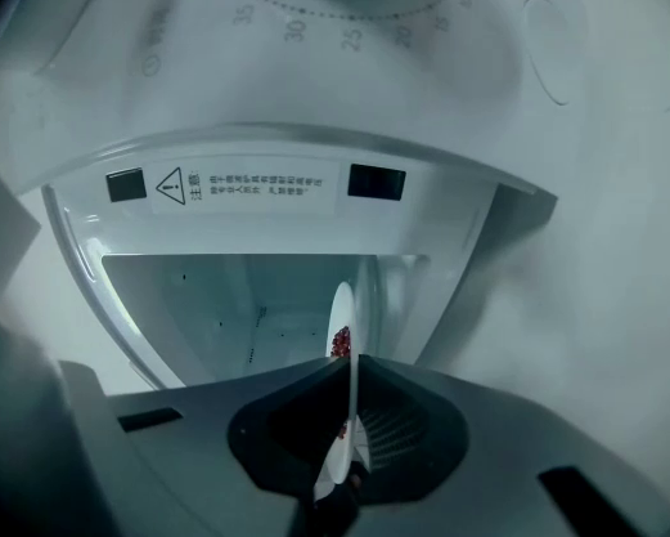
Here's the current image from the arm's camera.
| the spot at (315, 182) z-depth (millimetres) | 68 |
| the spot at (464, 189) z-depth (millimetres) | 73 |
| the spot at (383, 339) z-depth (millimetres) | 156 |
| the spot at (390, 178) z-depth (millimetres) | 69 |
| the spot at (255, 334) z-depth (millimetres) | 371 |
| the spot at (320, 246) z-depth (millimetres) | 84 |
